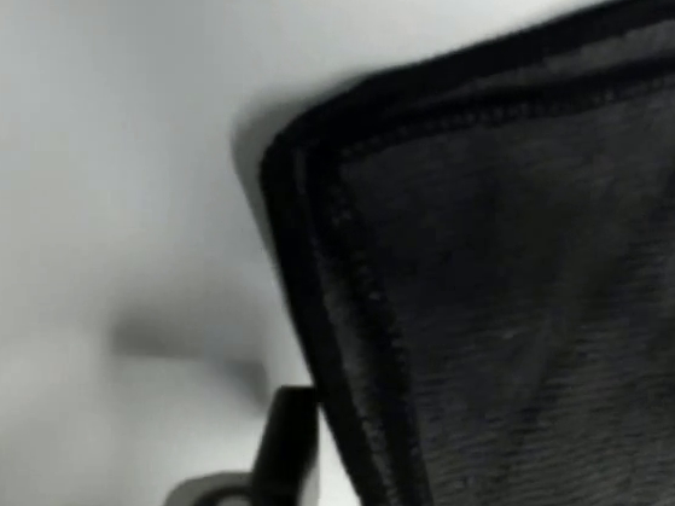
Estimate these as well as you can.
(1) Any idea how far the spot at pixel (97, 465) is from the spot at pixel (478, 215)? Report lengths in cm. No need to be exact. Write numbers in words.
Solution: Nine centimetres.
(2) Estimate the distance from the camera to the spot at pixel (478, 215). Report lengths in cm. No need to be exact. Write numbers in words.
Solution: Seventeen centimetres.
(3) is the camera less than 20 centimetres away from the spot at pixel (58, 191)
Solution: Yes.
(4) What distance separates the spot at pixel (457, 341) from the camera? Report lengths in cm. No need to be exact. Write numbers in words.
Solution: Seventeen centimetres.
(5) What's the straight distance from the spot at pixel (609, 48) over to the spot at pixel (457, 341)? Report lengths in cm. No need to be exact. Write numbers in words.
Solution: Six centimetres.
